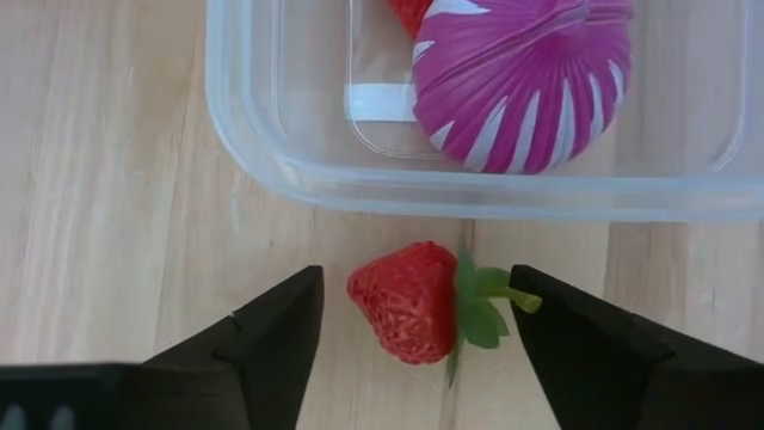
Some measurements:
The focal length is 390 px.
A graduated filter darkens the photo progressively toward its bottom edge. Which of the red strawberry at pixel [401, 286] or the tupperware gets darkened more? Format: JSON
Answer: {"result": "the red strawberry"}
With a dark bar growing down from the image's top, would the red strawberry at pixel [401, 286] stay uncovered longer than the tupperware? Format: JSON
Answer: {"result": "yes"}
